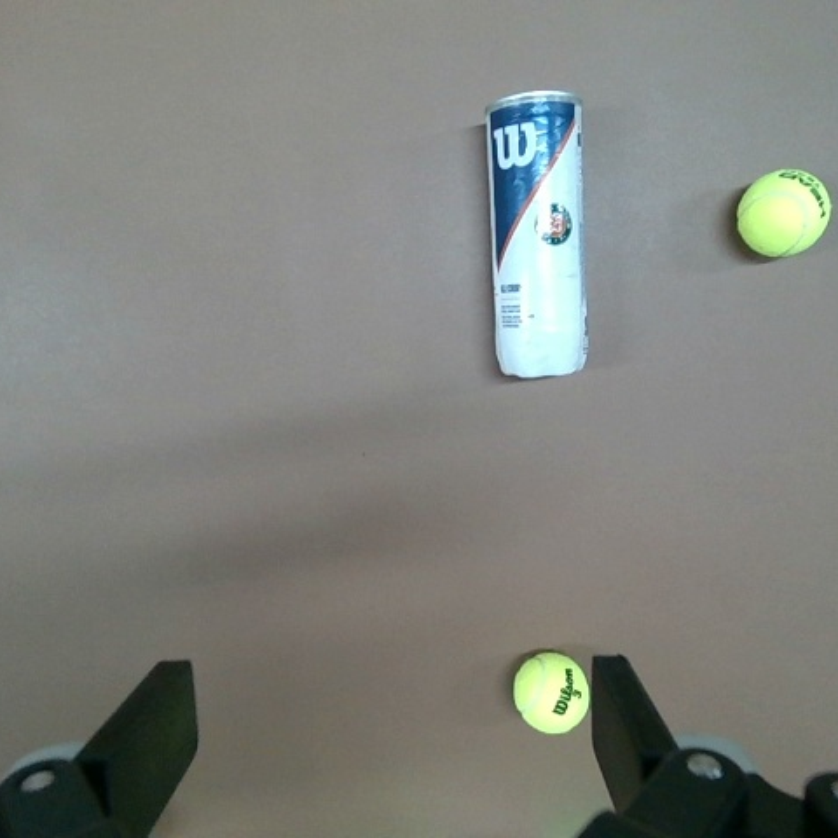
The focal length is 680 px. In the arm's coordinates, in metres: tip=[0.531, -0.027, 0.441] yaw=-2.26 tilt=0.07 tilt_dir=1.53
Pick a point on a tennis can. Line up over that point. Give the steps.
Tennis can: at (538, 236)
Spot straight below the gripper: (449, 409)
Offset right in the image ≈ 0.071 m
Offset up in the image ≈ 0.142 m
Image right, in the arm's axes = (cos(yaw), sin(yaw)) = (cos(-2.26), sin(-2.26)) = (-0.636, -0.772)
Image up, in the arm's axes = (-sin(yaw), cos(yaw)) = (0.772, -0.636)
Move = offset right · image right + offset up · image up = 0.071 · (-0.636, -0.772) + 0.142 · (0.772, -0.636) = (0.064, -0.145) m
Target = tip + move = (0.531, -0.027) + (0.064, -0.145) = (0.595, -0.172) m
Distance to move = √(0.064² + (-0.145)²) = 0.158 m
Lined up before the move (within 0.02 m)? 0.158 ≥ 0.02, so no
